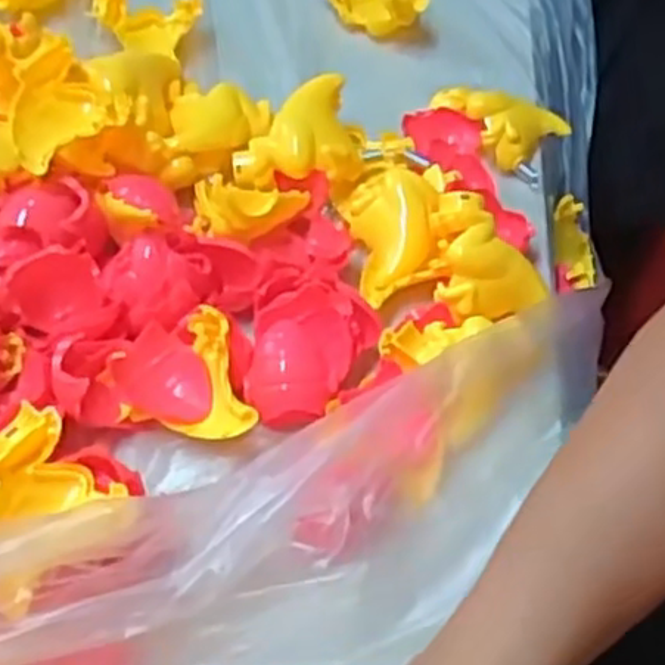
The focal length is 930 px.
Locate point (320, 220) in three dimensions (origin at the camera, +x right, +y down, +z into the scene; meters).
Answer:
(-0.004, -0.057, 0.481)

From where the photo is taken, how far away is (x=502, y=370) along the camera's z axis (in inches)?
16.34

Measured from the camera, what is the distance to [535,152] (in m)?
0.53

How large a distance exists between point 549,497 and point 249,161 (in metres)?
0.26

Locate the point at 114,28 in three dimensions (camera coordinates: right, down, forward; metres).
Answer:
(-0.129, -0.184, 0.594)

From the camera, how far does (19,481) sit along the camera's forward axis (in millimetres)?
381

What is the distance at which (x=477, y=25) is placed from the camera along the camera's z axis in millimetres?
596

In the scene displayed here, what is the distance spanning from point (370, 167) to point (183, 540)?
241 millimetres

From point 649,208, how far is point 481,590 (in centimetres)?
71.9

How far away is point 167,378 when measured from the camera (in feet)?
1.40

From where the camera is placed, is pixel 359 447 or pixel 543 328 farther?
pixel 543 328

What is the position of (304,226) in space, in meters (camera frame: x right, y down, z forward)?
(-0.013, -0.054, 0.486)

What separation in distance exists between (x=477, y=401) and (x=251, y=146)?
19.3 cm

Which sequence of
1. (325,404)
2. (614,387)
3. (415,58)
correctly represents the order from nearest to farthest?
1. (614,387)
2. (325,404)
3. (415,58)

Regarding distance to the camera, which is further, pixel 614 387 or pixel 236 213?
pixel 236 213

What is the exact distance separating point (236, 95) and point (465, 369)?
0.21 meters

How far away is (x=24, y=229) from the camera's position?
1.442 ft

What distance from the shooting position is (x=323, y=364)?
0.43m

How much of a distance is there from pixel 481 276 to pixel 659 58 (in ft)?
1.73

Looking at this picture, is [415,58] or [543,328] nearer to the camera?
[543,328]

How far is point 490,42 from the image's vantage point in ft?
1.94

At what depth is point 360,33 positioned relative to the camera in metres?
0.59

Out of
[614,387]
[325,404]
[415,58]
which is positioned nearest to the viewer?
[614,387]
